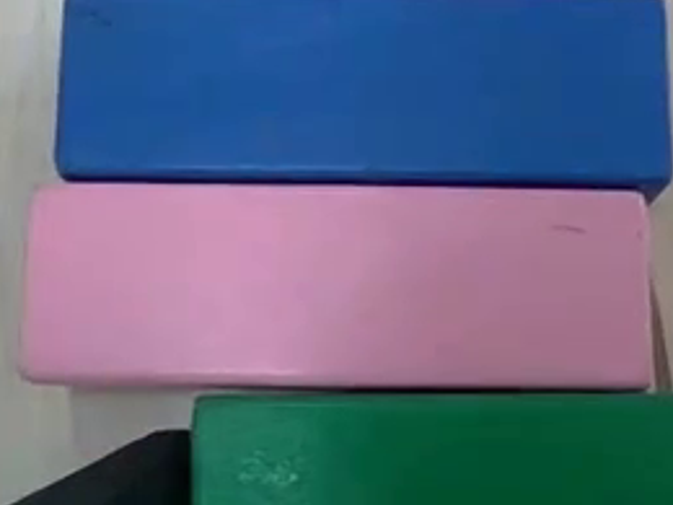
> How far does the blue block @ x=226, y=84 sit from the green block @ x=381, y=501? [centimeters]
5.0 cm.
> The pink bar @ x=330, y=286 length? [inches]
2.7 in.
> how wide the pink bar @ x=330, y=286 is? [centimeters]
2.2 cm.
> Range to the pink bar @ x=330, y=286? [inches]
3.7 in.
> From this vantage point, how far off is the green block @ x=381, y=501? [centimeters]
8.9 cm.
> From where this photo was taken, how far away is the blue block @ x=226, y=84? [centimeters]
9.6 cm.
